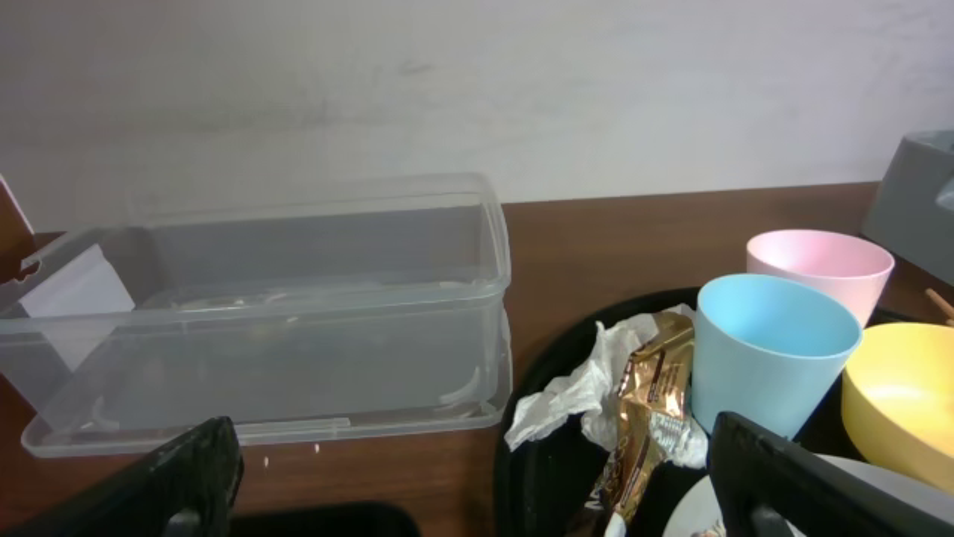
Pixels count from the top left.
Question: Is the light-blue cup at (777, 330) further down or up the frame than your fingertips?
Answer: up

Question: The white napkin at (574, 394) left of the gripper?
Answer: no

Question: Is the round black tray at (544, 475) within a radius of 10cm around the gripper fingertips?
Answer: no

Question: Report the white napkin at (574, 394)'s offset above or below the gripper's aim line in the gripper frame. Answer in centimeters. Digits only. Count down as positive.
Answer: 12.0

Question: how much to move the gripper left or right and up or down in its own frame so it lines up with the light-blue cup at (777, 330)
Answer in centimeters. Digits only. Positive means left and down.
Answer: [-18.4, 9.1]

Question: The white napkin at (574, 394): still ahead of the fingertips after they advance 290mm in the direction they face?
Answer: no

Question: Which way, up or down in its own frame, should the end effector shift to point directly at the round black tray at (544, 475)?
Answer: down

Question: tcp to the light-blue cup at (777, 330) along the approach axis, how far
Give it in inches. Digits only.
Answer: 7.0

